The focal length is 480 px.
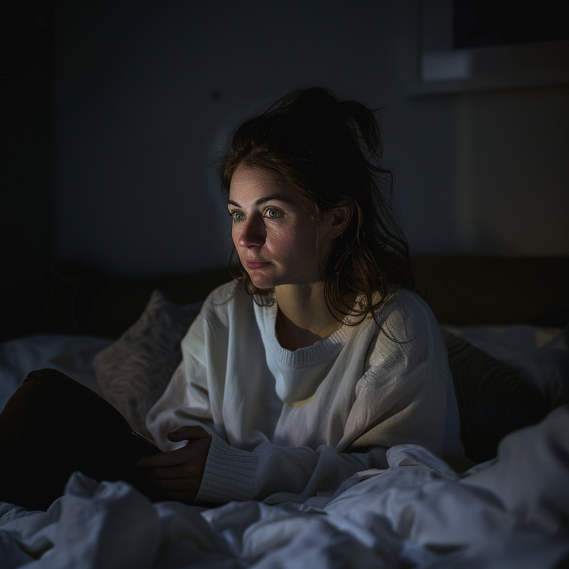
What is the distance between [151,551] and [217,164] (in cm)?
160

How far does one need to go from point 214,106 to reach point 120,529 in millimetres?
1704

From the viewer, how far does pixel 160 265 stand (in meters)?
2.03

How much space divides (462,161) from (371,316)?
94 centimetres

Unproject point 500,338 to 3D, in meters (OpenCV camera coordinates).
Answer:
(0.59, 0.15, 1.32)

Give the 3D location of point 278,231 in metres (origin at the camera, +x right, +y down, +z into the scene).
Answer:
(-0.01, -0.10, 0.91)

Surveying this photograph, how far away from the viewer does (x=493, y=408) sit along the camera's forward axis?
95 cm

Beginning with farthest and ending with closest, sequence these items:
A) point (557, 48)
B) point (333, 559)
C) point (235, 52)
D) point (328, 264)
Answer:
point (235, 52) → point (557, 48) → point (328, 264) → point (333, 559)

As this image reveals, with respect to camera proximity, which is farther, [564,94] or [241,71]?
[241,71]

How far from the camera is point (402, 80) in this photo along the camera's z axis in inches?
66.1

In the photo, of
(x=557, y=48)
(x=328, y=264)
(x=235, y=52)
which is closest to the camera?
(x=328, y=264)

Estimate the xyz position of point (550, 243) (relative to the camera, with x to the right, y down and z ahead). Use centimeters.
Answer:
(89, -14, 159)

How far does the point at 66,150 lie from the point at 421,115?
1501 mm

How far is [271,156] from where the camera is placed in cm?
92

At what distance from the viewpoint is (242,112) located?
6.13ft

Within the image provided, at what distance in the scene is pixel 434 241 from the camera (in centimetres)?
170

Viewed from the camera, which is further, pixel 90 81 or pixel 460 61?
pixel 90 81

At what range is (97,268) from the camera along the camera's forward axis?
6.87 feet

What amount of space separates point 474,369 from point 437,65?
1.10 m

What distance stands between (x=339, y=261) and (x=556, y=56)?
43.4 inches

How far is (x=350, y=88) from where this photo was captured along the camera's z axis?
1730 millimetres

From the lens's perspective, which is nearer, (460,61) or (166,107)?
(460,61)

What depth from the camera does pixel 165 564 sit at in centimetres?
53
